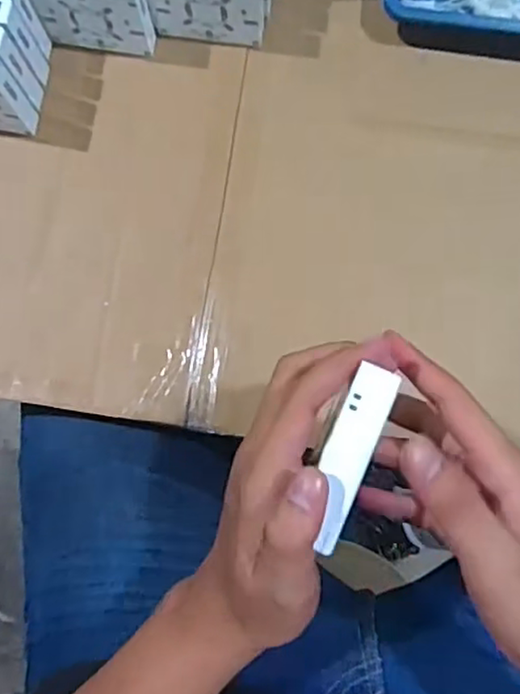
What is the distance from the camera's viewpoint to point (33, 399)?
49.3cm

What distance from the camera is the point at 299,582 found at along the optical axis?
276mm

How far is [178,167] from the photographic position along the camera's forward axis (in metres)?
0.528

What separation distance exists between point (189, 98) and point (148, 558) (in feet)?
1.206

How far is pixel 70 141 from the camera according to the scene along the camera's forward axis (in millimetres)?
529

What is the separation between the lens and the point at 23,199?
0.524m

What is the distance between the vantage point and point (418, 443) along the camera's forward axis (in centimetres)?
27.2

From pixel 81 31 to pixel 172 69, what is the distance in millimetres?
77

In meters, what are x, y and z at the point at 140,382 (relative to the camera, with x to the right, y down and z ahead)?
(-0.092, 0.027, 0.498)

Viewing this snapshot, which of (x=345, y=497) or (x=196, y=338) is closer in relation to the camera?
(x=345, y=497)

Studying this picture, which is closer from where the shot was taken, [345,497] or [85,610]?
[345,497]

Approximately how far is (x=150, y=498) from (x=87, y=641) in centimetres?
10.6

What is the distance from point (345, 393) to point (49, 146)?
1.219 feet

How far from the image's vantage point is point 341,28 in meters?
0.533

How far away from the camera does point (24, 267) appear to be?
0.518m

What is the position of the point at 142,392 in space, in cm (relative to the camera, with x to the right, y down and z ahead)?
(-9.1, 3.4, 49.7)

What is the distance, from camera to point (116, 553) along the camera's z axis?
0.469 m

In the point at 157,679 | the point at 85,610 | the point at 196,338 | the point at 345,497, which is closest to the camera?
the point at 345,497

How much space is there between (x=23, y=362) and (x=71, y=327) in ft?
0.148

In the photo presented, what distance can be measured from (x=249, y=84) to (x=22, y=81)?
179mm

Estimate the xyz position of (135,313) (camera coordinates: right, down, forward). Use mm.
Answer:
(-99, -27, 510)

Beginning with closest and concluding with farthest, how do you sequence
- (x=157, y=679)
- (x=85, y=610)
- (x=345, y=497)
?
(x=345, y=497), (x=157, y=679), (x=85, y=610)

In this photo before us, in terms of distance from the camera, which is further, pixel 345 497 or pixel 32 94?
pixel 32 94
